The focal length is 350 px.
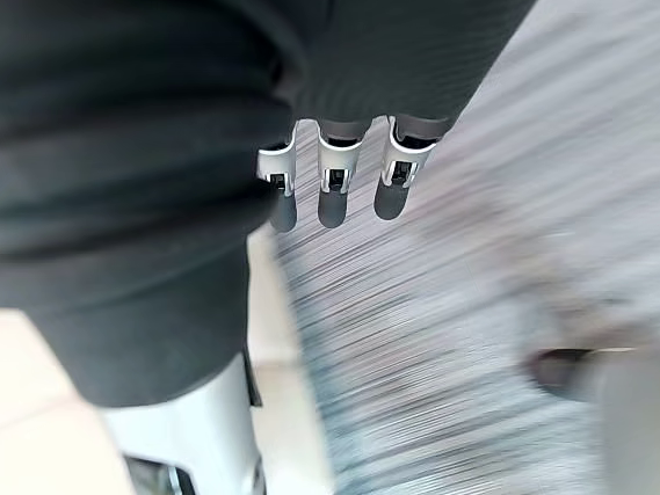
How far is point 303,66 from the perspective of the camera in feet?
0.20

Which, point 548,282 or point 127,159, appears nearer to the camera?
point 127,159

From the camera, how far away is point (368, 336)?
1.863ft

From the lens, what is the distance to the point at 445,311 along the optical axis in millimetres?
536

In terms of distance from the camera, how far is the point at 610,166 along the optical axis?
0.50m

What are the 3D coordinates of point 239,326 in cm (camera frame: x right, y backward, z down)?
(-1.7, -6.6, 1.5)

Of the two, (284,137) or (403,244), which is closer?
(284,137)

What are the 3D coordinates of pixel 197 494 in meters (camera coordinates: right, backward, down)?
(-0.027, -0.069, 0.050)

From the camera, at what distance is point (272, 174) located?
0.14 m

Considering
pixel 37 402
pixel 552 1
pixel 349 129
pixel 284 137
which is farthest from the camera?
pixel 552 1

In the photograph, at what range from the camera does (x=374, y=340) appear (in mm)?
564

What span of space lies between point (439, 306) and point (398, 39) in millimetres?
517

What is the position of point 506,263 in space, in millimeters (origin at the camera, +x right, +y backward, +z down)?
(252, -523, 24)

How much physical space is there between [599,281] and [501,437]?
24.4 centimetres

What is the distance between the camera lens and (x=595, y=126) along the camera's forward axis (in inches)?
20.41

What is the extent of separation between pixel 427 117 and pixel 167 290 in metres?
0.07

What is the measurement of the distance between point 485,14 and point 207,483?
3.91 inches

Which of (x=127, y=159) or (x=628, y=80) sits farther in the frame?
(x=628, y=80)

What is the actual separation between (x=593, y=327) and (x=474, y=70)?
525 mm

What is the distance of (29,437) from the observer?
0.902 feet

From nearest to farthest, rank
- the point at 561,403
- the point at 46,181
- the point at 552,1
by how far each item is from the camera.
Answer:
the point at 46,181
the point at 561,403
the point at 552,1

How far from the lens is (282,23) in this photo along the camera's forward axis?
5.1 cm

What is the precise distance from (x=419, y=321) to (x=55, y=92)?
55.0 cm
